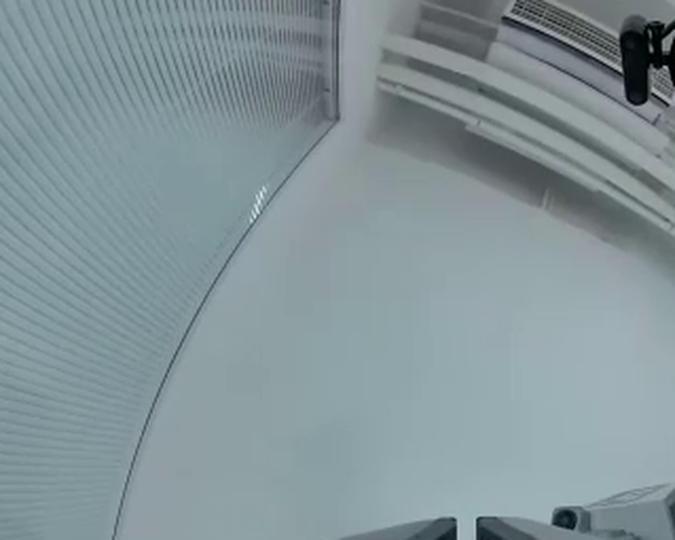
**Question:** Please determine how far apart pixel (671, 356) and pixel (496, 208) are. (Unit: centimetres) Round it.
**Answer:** roughly 143 centimetres

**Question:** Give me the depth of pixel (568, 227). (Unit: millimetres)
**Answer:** roughly 1560 millimetres

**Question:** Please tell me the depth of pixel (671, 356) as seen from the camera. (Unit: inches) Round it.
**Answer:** roughly 45 inches

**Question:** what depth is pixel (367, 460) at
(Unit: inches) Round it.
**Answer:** roughly 42 inches

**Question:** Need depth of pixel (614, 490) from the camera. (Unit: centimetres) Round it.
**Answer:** roughly 85 centimetres

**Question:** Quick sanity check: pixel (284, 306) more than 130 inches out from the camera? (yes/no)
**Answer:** no

